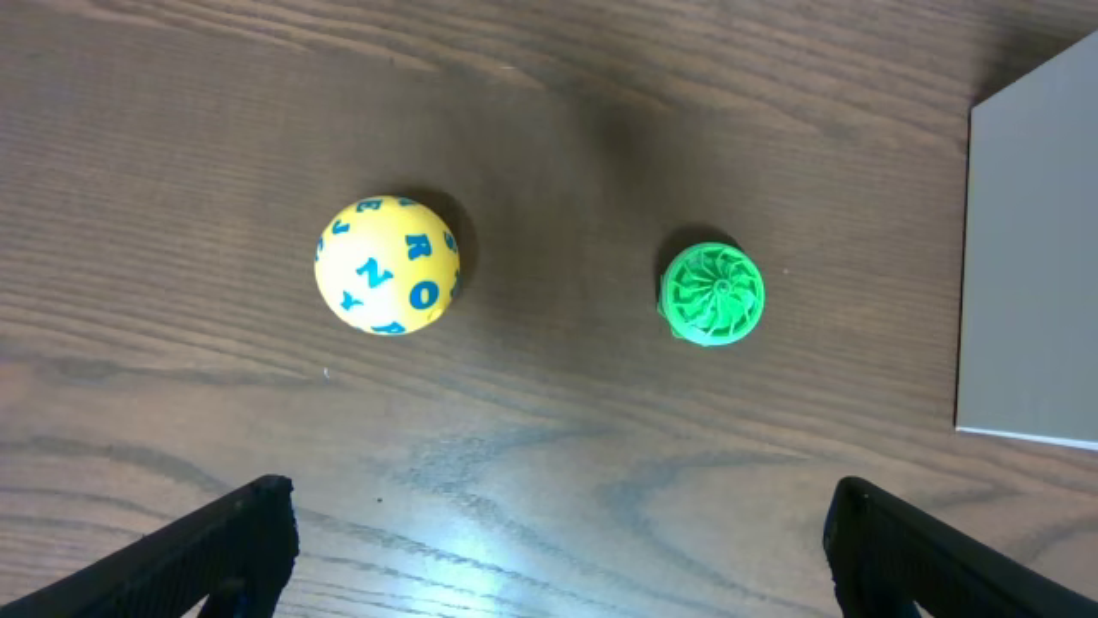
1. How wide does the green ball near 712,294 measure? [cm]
5.2 centimetres
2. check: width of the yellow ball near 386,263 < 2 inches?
no
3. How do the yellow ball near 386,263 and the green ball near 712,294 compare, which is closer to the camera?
the yellow ball
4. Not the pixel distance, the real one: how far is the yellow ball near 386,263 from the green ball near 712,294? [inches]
6.0 inches
